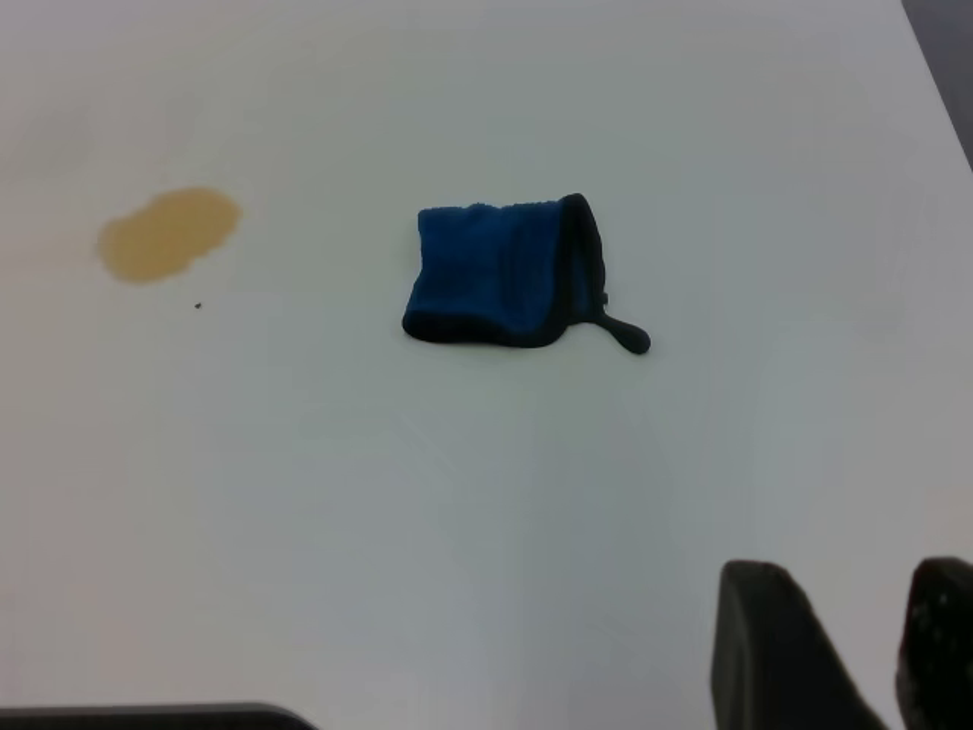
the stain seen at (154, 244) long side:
9.2 centimetres
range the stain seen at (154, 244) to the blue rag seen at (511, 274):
23.9 centimetres
